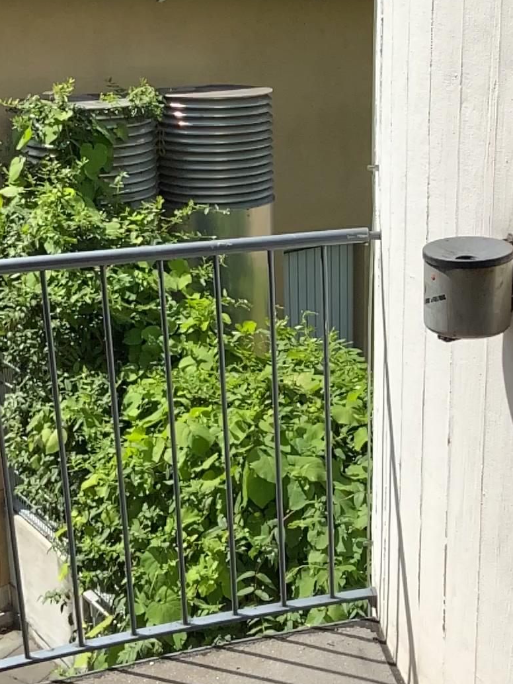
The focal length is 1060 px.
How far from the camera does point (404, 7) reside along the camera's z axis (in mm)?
2034

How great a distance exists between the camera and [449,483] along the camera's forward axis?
6.96ft

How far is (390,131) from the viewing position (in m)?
2.16

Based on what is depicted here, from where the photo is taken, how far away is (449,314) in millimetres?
1766

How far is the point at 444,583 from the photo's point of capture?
7.19 ft

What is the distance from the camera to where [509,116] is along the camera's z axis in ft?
5.72
